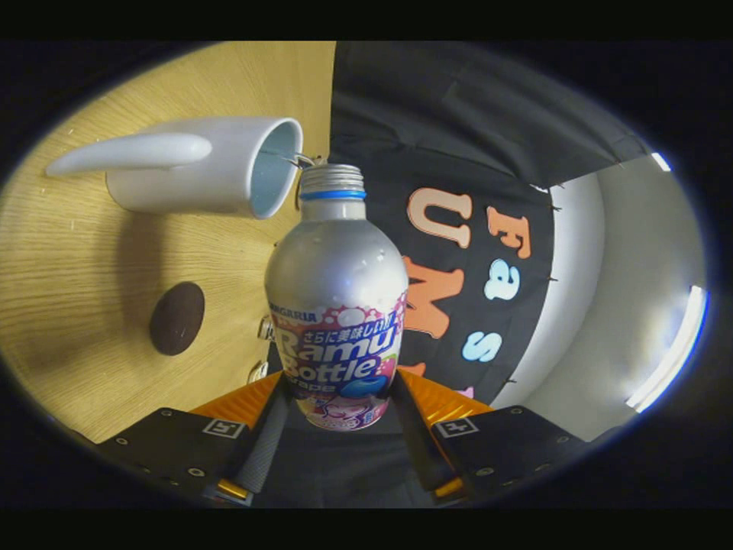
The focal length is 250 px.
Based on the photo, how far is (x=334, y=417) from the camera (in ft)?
0.371

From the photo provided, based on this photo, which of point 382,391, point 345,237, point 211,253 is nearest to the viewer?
point 345,237

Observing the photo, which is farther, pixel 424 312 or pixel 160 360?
pixel 424 312

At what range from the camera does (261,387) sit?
0.355ft

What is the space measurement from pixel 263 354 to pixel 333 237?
2.027ft

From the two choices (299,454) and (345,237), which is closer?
(345,237)

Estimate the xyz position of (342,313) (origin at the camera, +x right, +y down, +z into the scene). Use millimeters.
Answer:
(-8, 16, 87)

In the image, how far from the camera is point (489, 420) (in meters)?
0.072

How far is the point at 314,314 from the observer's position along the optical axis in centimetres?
8.6

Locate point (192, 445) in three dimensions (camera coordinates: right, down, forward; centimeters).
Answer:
(-5.3, 6.3, 4.6)

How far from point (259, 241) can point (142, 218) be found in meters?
0.277

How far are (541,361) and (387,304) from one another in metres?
1.520

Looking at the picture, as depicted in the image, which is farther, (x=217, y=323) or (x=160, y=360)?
(x=217, y=323)

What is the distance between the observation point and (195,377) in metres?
0.242

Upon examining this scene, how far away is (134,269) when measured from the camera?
126 mm

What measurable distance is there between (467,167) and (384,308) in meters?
0.858

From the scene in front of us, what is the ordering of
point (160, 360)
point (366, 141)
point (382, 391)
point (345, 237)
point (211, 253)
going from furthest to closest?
point (366, 141)
point (211, 253)
point (160, 360)
point (382, 391)
point (345, 237)

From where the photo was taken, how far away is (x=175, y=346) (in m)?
0.197

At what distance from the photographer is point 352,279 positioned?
8.5 cm

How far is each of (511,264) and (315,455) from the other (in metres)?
1.143

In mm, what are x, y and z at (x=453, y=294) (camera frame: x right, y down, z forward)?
(303, 74, 824)

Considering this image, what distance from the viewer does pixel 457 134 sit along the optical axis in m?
0.653

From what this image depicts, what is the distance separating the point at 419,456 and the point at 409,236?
774 mm
